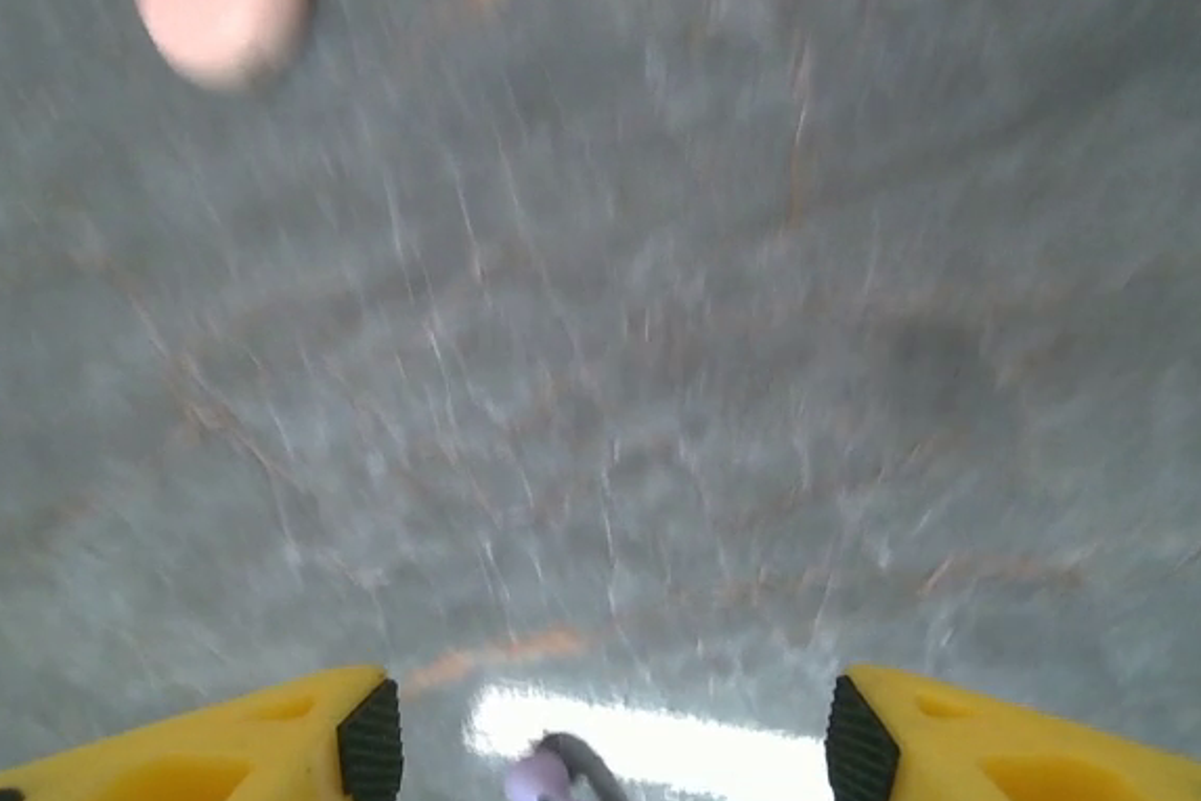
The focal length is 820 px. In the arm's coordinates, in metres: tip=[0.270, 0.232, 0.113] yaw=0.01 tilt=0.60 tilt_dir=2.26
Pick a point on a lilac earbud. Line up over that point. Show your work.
Lilac earbud: pixel (539, 783)
Where the gripper would land: (783, 551)
Gap right in the picture ≈ -0.056 m
Gap up in the picture ≈ -0.057 m
Picture right, in the arm's axes = (cos(yaw), sin(yaw)) = (cos(0.01), sin(0.01)) = (1.000, 0.010)
Picture up, in the arm's axes = (-sin(yaw), cos(yaw)) = (-0.010, 1.000)
Move = gap right * picture right + gap up * picture up = -0.056 * (1.000, 0.010) + (-0.057) * (-0.010, 1.000) = (-0.055, -0.058) m
Goal = tip + move = (0.270, 0.232) + (-0.055, -0.058) = (0.215, 0.174) m
Length of the move = sqrt((-0.055)^2 + (-0.058)^2) = 0.080 m
Already lined up (within 0.02 m)? 0.080 >= 0.02, so no
